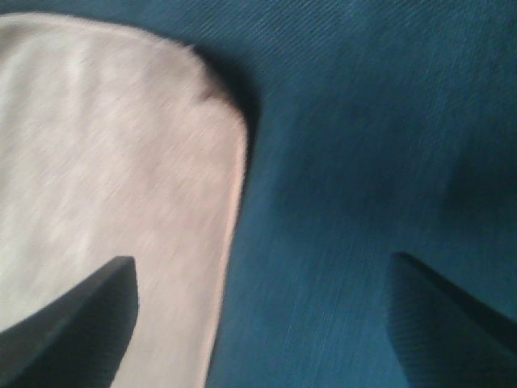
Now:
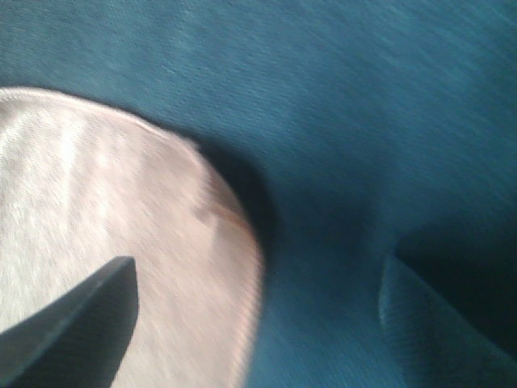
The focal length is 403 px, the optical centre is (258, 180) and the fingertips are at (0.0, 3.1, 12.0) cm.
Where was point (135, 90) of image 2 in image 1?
[137, 7]
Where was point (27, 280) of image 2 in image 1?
[39, 191]
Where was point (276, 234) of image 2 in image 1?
[258, 119]
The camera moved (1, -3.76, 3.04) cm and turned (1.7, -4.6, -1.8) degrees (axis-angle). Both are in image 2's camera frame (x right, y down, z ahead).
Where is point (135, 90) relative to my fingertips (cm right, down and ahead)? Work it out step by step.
Match in image 1: (137, 7)
Lens distortion: small
Without the rotation = (137, 7) rotated by (-1.7, 4.6, 1.8) degrees = (178, 21)
Parallax in y = 21 - 90 = -69 px
Pixels from centre = 21 - 180 = -159 px
Depth = (focal length * move down - pixels from centre * move ahead) / parallax = (403 * (-3.76) - (-159) * 3.04) / (-69) = (-1515.28 - (-483.36)) / (-69) = -1031.92 / (-69) = 15.0 cm
Right of the camera = (x - centre x) * depth / focal length = (135 - 258) * 15.0 / 403 = -4.6 cm
Down from the camera = (y - centre y) * depth / focal length = (90 - 180) * 15.0 / 403 = -3.3 cm
From the fingertips = (right, down, depth) - fingertips = (-4.6, -3.3, 15.0) - (0.0, 3.1, 12.0) = (-4.6, -6.4, 3.0) cm
Between the fingers? no
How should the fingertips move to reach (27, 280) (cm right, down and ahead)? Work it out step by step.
Match in image 1: (39, 191)
Lens distortion: small
Without the rotation = (39, 191) rotated by (-1.7, 4.6, 1.8) degrees = (79, 196)
Parallax in y = 196 - 280 = -84 px
Pixels from centre = 196 - 180 = 16 px
Depth = (focal length * move down - pixels from centre * move ahead) / parallax = (403 * (-3.76) - 16 * 3.04) / (-84) = (-1515.28 - 48.64) / (-84) = -1563.92 / (-84) = 18.6 cm
Right of the camera = (x - centre x) * depth / focal length = (27 - 258) * 18.6 / 403 = -10.7 cm
Down from the camera = (y - centre y) * depth / focal length = (280 - 180) * 18.6 / 403 = 4.6 cm
From the fingertips = (right, down, depth) - fingertips = (-10.7, 4.6, 18.6) - (0.0, 3.1, 12.0) = (-10.7, 1.5, 6.6) cm
Between the fingers? no
